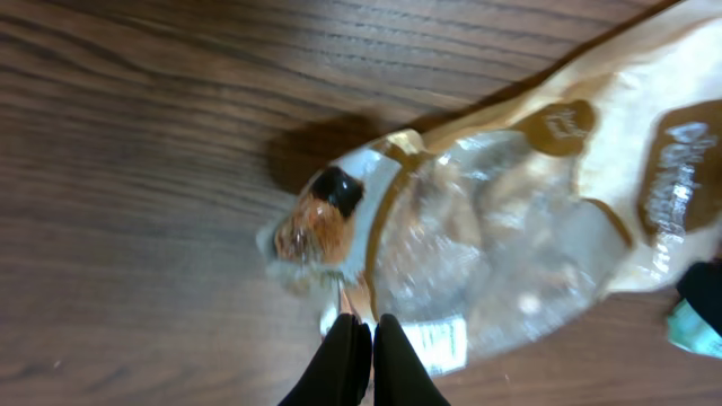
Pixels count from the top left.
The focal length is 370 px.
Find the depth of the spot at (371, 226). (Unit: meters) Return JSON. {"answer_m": 0.131}
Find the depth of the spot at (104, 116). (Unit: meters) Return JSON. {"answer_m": 0.124}
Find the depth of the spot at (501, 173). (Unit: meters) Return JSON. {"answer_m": 0.147}
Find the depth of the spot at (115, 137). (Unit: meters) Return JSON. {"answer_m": 0.128}
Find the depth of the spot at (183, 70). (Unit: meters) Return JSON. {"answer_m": 0.121}
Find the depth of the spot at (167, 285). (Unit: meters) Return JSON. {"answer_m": 0.163}
